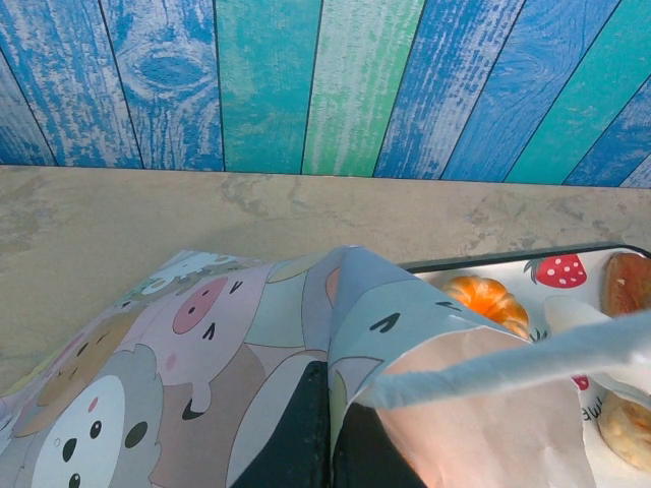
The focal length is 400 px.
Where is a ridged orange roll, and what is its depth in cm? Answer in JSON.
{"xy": [484, 295], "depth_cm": 36.2}
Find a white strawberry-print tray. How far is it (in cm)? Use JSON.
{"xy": [552, 273], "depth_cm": 44.4}
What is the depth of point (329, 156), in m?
0.49
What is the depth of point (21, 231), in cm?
38.5
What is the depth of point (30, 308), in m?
0.34
